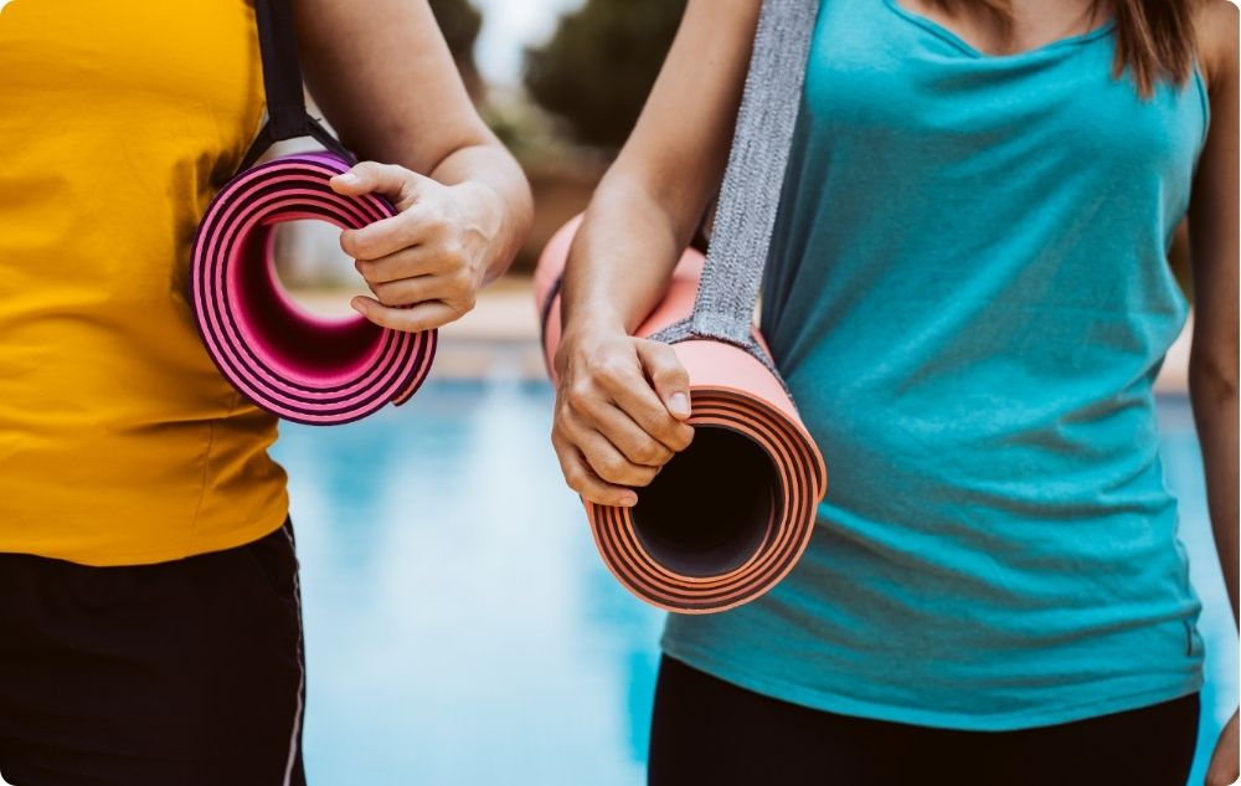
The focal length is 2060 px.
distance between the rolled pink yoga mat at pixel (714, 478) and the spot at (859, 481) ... 0.11m
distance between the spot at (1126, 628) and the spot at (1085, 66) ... 0.37m
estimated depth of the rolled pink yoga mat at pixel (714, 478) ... 1.29m
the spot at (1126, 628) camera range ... 1.36m
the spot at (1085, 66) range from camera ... 1.31m
